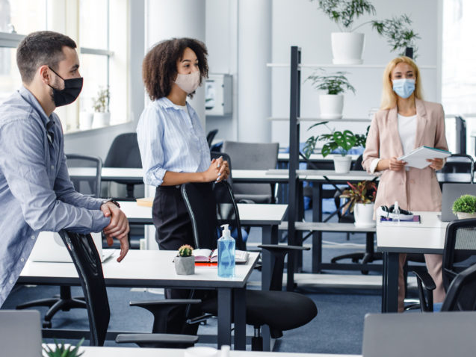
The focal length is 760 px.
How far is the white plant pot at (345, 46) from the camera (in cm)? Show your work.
Edges: (331, 48), (363, 48)
Physical size ≈ 23.5 cm
Size in the image = 363 − 331 = 32 px
Distance = focal length × physical size ÷ size in the image = 760 × 23.5 ÷ 32 = 558.1 cm
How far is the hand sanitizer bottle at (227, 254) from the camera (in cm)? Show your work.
Edges: (226, 224), (226, 278)
Physical size ≈ 21.4 cm
Size in the image = 278 − 224 = 54 px
Distance = focal length × physical size ÷ size in the image = 760 × 21.4 ÷ 54 = 301.2 cm
